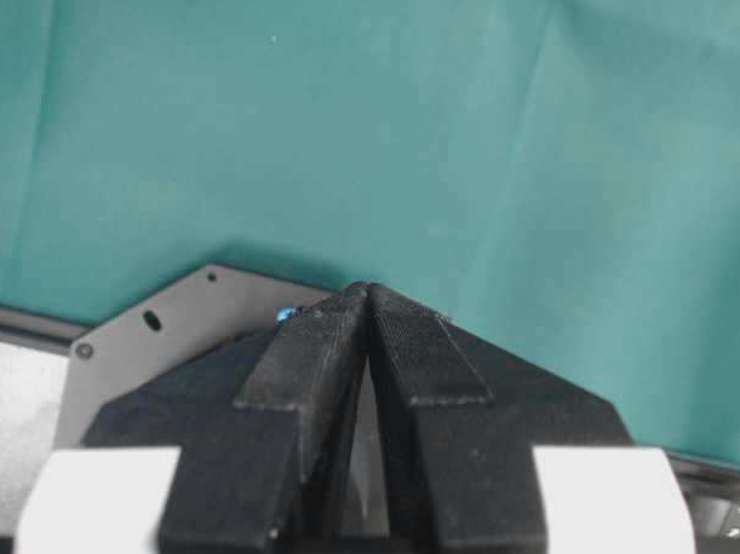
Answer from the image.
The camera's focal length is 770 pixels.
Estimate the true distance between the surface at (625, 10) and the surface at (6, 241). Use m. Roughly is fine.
Close to 0.35 m.
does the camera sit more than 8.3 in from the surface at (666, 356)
yes
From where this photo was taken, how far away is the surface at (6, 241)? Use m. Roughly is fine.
Roughly 0.40 m from the viewpoint.
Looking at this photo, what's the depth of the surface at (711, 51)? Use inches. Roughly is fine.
Maybe 16 in.
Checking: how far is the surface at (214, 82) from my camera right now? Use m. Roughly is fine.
It's roughly 0.39 m from the lens.
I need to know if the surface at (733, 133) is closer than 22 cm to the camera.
no
